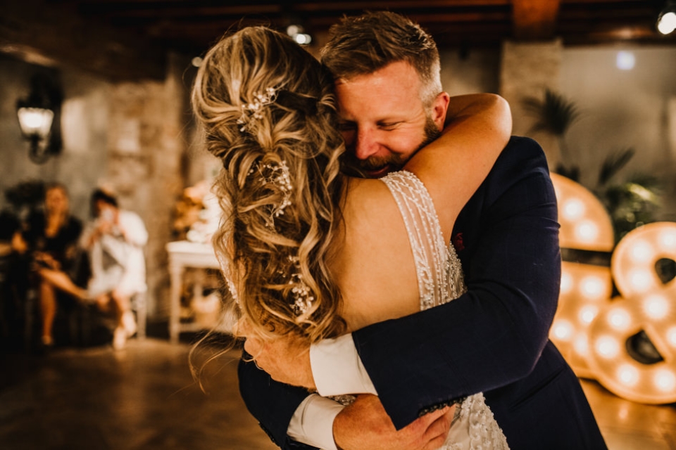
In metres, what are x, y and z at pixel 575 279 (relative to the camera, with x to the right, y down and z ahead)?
(1.93, 0.44, 3.88)

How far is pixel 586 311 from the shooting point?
151 inches

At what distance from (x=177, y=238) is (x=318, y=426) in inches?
202

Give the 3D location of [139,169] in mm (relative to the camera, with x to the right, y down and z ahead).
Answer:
(-2410, -672, 5824)

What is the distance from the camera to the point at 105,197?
16.4ft

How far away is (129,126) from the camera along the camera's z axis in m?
5.85

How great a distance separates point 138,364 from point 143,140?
2710mm

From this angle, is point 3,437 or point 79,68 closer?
point 3,437

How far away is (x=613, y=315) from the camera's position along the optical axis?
3.59m

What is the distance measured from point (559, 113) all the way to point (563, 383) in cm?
425

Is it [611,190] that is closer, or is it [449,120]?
[449,120]

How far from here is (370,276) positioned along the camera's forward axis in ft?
2.93

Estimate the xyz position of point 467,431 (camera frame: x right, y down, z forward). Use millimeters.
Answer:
(301, 481, 1114)

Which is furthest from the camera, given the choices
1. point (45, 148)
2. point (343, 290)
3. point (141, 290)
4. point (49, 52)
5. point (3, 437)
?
point (45, 148)

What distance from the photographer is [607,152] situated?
5.74 metres

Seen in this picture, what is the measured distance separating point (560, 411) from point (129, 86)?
19.7 feet

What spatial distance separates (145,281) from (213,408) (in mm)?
2719

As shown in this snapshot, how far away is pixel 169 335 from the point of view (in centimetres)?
539

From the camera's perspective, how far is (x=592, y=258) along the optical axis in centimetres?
411

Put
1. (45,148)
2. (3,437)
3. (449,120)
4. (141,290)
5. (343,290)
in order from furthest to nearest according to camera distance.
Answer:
(45,148)
(141,290)
(3,437)
(449,120)
(343,290)

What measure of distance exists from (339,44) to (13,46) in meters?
4.22

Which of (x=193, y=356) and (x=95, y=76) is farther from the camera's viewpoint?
(x=95, y=76)

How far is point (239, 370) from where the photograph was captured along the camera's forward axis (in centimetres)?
125
